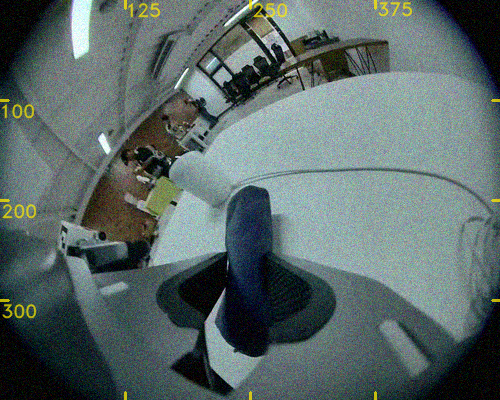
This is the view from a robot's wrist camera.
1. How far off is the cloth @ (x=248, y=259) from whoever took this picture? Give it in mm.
81 mm
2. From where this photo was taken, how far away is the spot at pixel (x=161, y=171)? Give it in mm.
1866 mm
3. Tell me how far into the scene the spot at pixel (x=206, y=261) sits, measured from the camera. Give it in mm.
77 mm
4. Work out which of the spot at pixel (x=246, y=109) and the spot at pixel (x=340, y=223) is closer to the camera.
the spot at pixel (x=340, y=223)
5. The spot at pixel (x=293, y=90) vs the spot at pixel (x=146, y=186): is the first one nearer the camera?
yes
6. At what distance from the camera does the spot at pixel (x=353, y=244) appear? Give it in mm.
72 mm
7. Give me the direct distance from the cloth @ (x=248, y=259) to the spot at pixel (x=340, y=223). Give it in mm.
84 mm
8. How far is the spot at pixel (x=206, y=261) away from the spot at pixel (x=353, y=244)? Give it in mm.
115 mm
